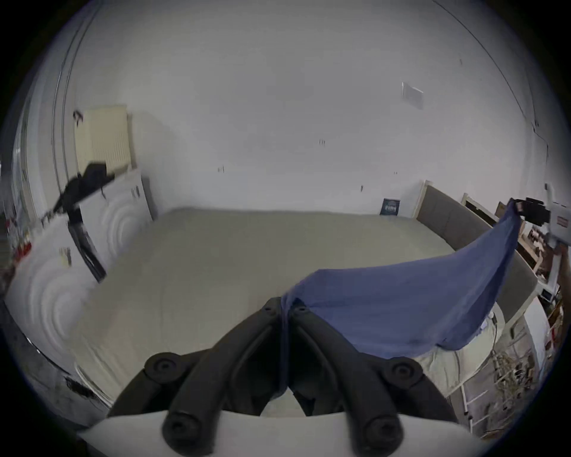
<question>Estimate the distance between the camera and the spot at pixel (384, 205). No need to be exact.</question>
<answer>about 119 centimetres</answer>
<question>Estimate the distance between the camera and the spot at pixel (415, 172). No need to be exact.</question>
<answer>about 105 centimetres</answer>
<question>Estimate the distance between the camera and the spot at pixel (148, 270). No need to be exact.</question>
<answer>about 56 centimetres</answer>
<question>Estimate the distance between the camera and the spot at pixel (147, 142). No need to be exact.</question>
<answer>about 84 centimetres</answer>
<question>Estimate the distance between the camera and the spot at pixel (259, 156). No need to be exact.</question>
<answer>about 98 centimetres</answer>
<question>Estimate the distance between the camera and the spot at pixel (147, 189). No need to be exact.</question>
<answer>about 101 centimetres</answer>
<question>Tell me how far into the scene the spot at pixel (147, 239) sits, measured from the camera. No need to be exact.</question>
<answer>about 72 centimetres</answer>
